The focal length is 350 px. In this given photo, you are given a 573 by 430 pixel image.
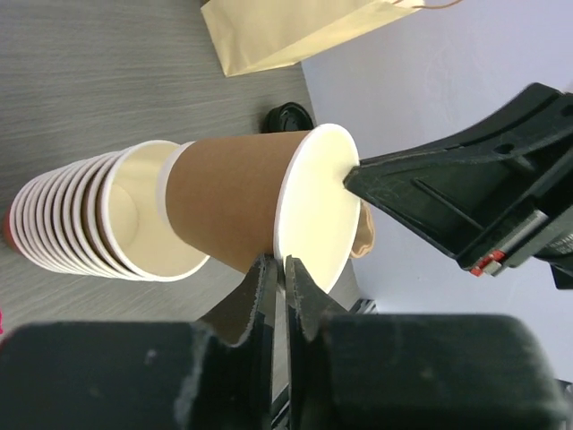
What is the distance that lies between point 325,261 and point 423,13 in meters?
0.615

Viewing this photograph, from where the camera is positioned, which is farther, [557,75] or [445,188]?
[557,75]

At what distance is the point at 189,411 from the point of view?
2.9 centimetres

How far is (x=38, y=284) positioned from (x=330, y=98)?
2.101 feet

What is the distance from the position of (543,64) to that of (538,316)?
47.7 centimetres

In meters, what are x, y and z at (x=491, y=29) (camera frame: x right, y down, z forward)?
(0.337, -0.311, 0.576)

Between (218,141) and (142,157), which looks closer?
(218,141)

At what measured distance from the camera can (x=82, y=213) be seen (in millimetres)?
202

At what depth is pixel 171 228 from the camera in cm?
19.5

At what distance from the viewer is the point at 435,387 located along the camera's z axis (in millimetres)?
30

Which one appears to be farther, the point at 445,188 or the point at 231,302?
the point at 445,188

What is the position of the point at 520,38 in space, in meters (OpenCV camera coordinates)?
(0.375, -0.287, 0.559)

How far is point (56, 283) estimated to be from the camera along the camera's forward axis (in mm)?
363

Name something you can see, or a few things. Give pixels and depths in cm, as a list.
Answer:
- loose black lid [288, 116]: 63.7 cm
- cup [234, 202]: 15.4 cm

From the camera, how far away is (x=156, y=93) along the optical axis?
47.4 cm

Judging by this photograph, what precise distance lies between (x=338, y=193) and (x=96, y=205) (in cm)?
13.6

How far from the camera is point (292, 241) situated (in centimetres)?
18.9

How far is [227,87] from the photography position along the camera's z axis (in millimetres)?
580
